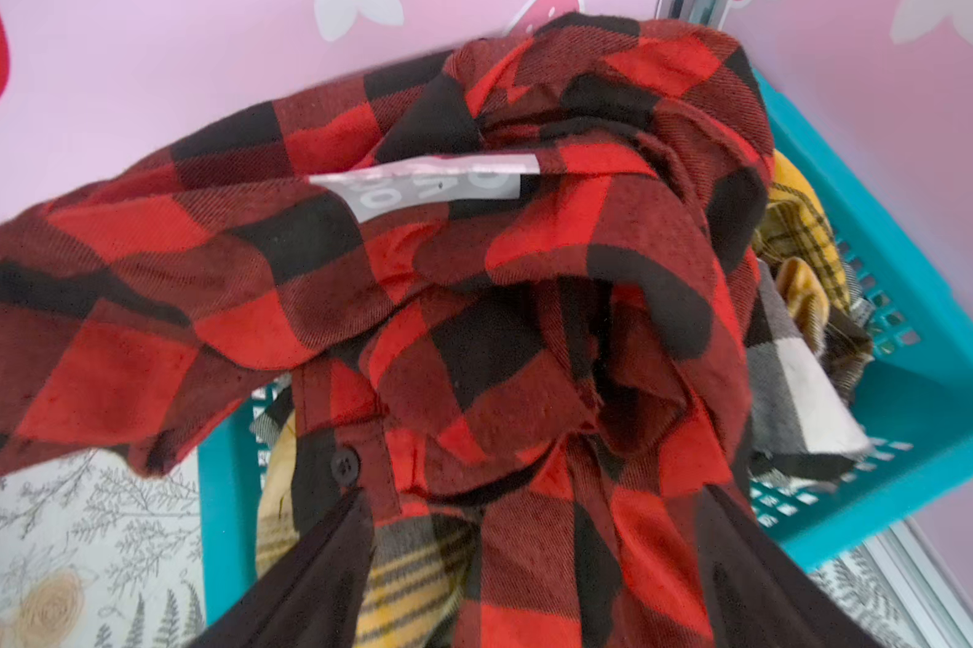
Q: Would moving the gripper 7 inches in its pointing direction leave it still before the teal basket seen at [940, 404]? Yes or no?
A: no
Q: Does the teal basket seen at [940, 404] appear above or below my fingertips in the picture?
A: above
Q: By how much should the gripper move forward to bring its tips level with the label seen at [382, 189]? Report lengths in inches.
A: 2.9
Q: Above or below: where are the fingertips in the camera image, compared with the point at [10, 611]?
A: above
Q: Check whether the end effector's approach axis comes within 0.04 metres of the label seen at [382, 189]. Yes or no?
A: no
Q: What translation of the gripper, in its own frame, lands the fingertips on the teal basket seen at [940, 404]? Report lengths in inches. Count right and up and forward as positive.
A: 7.8, -2.1, 3.5
